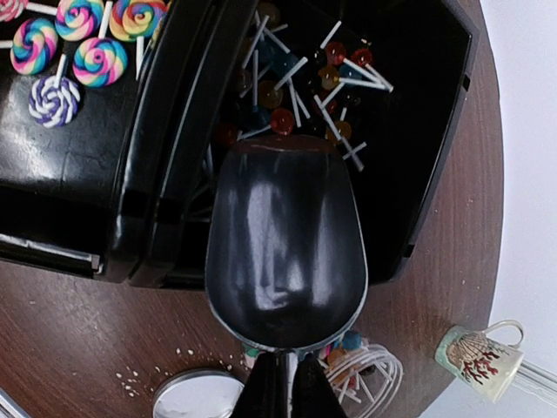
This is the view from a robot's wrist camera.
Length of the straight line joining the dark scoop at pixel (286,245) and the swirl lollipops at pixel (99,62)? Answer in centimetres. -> 11.4
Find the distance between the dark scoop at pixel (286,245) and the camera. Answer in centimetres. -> 10.4
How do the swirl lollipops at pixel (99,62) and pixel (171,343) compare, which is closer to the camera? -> swirl lollipops at pixel (99,62)
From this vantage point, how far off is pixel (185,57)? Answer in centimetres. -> 6.2
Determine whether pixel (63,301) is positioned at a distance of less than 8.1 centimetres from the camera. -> No.
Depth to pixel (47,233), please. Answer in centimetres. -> 9.7
